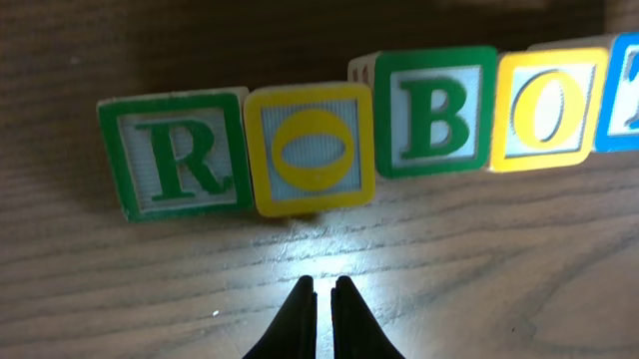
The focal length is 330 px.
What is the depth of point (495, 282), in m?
0.135
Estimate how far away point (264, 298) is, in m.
0.122
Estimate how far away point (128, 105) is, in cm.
6.8
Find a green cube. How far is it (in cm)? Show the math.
Position in the image: (431, 84)
Endpoints: (421, 50), (429, 174)
Apparent size = sqrt((429 - 421)^2 + (174 - 50)^2) = 124 px
Real size: about 3.0 cm
Depth = focal length * real size / apparent size = 330 * 3.0 / 124 = 8.0 cm
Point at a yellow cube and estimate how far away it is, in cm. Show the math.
Position in the image: (549, 80)
Endpoints: (544, 168), (554, 50)
Apparent size = sqrt((554 - 544)^2 + (168 - 50)^2) = 118 px
Real size: about 3.0 cm
Depth = focal length * real size / apparent size = 330 * 3.0 / 118 = 8.4 cm
